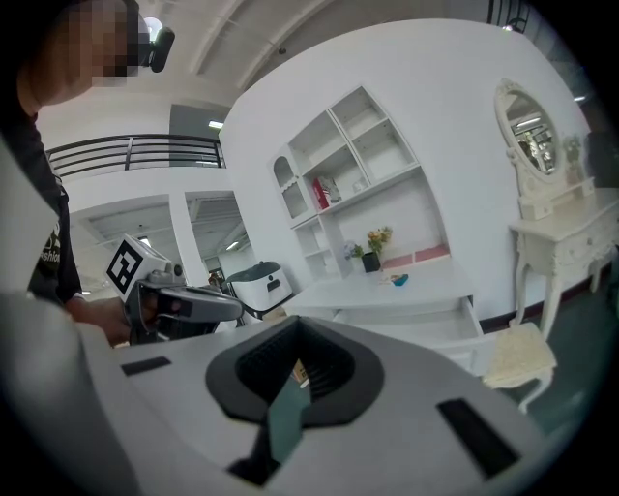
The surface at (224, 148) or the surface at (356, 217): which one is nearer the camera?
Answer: the surface at (356, 217)
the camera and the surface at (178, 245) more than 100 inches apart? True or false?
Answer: false
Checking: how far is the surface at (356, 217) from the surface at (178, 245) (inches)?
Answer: 77.9 inches
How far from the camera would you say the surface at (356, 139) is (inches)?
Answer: 29.3 inches
